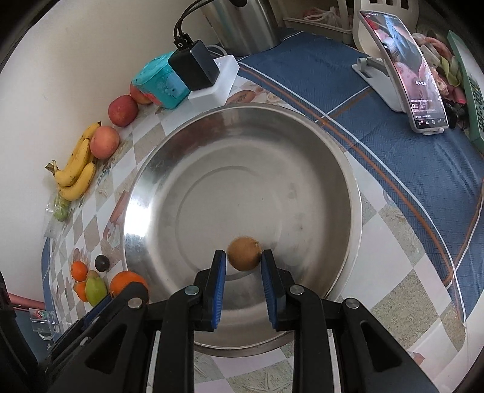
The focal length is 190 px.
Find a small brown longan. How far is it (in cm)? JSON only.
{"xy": [244, 253], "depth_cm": 12.3}
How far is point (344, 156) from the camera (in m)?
0.117
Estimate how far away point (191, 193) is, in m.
0.199
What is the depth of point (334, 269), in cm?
10.6
